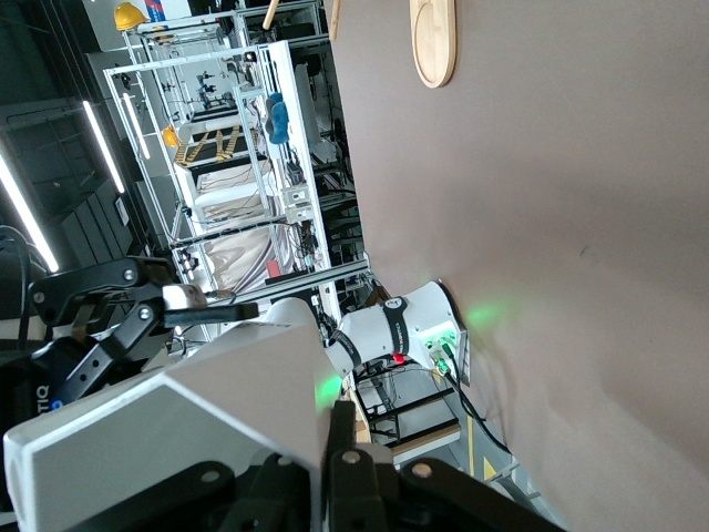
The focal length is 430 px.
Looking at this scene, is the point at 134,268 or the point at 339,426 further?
the point at 134,268

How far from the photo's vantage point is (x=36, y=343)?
25.6 cm

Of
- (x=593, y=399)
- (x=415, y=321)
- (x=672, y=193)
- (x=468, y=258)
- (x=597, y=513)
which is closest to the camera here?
(x=672, y=193)

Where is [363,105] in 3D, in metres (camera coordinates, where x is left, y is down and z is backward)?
(-0.018, -0.453, -1.197)

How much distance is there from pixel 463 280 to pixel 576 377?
322 mm

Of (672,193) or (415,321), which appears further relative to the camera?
(415,321)

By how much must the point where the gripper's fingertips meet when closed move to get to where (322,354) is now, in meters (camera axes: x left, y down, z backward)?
(0.004, -0.022, -0.026)

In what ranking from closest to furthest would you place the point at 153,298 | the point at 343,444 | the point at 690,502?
the point at 343,444, the point at 153,298, the point at 690,502

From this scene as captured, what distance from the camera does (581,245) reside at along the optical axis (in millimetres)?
509

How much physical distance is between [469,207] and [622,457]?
435 millimetres

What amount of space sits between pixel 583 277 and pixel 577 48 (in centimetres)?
25.7

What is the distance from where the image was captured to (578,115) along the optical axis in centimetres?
45.6

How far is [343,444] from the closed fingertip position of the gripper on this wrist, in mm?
37

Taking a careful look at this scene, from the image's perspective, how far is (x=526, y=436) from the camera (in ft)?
2.575

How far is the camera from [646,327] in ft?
1.464

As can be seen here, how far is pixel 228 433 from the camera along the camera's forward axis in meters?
0.169

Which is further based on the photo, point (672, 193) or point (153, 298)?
point (672, 193)

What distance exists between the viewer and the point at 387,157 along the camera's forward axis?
1127mm

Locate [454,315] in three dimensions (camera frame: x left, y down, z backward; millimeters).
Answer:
(-217, 106, -954)

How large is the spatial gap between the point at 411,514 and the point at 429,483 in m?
0.011

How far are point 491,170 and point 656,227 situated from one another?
0.941ft

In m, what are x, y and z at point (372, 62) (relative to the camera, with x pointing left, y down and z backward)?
(-0.037, -0.495, -1.030)

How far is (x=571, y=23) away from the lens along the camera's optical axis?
43.3 cm

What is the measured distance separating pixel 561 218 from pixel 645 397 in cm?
22.3

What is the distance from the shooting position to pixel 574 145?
476mm

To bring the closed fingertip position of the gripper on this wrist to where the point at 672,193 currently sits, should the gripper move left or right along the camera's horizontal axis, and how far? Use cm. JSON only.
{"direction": "right", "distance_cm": 29.1}

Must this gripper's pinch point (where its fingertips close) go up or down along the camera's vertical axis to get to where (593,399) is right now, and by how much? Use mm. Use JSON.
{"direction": "down", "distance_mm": 116}
